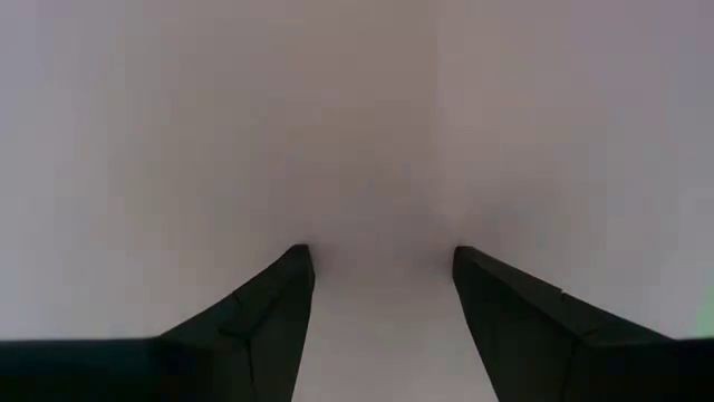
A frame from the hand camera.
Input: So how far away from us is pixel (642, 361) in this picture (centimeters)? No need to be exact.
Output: Somewhere near 5 centimeters.
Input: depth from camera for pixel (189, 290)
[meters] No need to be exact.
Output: Somewhere near 0.11 meters.
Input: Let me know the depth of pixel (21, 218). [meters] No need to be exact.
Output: It's about 0.10 meters away.
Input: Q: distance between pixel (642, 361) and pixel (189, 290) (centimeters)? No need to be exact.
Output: My estimate is 11 centimeters.
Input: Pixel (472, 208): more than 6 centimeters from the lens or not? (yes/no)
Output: yes
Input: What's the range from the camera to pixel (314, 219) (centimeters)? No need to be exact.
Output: Roughly 10 centimeters from the viewpoint.
